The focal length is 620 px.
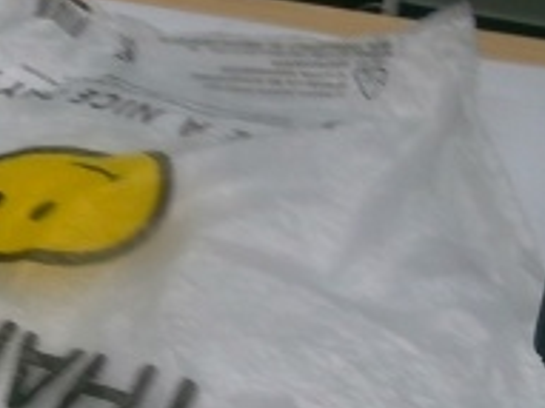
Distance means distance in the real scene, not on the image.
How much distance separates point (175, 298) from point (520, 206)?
6.14 inches

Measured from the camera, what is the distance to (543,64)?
1.378 feet

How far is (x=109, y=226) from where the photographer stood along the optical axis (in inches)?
9.39

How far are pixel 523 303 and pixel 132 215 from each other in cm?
14.7

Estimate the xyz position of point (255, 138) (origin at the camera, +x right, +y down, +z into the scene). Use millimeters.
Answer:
(-9, -31, 298)

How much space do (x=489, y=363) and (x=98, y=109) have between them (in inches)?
8.89

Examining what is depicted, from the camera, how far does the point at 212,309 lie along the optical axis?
0.221 m

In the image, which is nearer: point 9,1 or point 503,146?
point 503,146

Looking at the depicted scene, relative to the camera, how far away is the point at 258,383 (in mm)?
198

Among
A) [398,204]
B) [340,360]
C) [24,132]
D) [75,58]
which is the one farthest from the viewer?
[75,58]

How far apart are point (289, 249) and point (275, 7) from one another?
0.973 ft

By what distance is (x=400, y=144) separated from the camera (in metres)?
0.287

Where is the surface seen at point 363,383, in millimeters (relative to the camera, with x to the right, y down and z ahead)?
(28, 57, 200)

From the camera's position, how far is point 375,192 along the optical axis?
0.265 meters

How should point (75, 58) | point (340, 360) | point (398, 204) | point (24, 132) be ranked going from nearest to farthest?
point (340, 360) < point (398, 204) < point (24, 132) < point (75, 58)

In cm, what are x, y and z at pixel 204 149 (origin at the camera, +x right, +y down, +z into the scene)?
(-3.3, -2.6, 29.4)

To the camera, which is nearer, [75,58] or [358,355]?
[358,355]

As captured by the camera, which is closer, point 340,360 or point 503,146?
point 340,360

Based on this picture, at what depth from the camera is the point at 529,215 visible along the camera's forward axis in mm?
279

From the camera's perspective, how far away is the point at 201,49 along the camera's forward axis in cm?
35.4

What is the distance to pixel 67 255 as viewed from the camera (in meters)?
0.229

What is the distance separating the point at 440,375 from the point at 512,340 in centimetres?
2.8

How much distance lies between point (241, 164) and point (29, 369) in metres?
0.132
